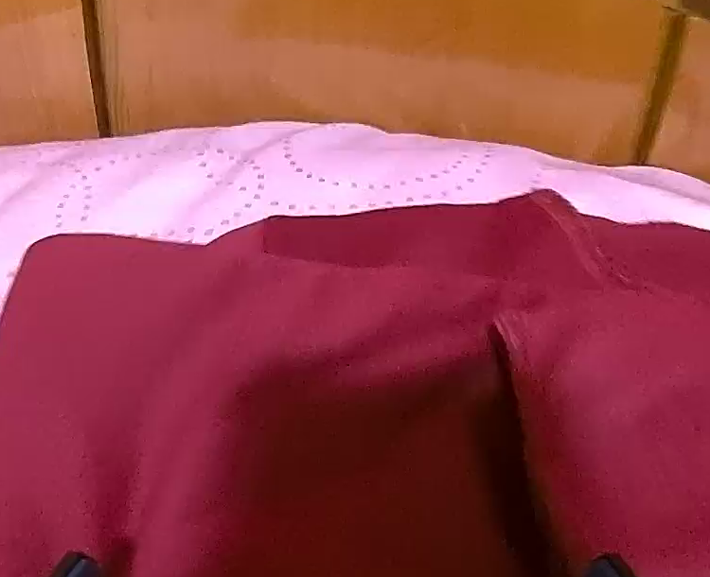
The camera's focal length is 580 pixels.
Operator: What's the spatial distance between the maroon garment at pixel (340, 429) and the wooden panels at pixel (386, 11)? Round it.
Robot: Best guess: 30 centimetres.
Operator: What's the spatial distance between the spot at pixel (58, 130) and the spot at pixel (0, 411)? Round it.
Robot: Best guess: 31 centimetres.
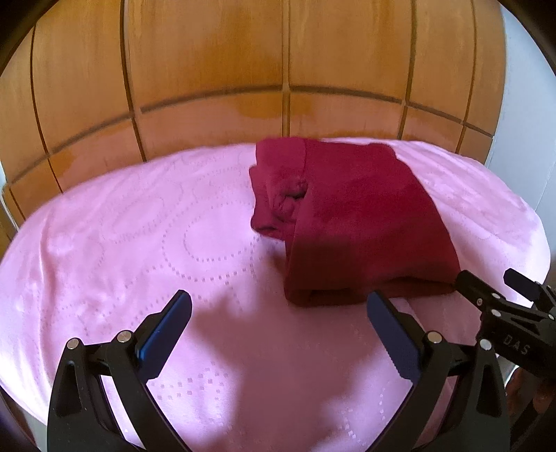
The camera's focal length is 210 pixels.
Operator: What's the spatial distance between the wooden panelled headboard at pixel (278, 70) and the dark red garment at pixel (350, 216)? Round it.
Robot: Best guess: 42 centimetres.
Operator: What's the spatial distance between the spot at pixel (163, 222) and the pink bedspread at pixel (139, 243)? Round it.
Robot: Best guess: 5 centimetres.
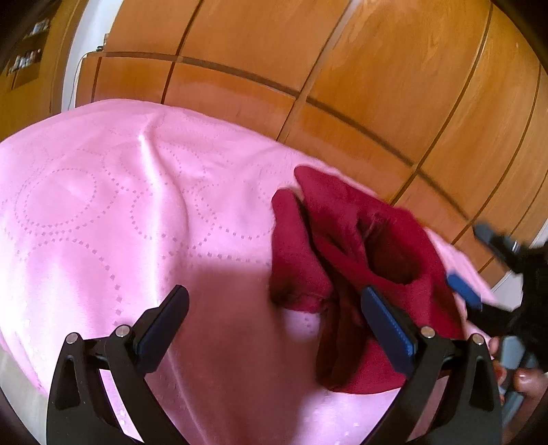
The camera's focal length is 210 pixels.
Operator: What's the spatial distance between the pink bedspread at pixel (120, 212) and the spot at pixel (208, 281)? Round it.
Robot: Best guess: 10 centimetres.
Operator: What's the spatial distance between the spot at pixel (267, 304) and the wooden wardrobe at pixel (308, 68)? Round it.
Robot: Best guess: 51 centimetres.
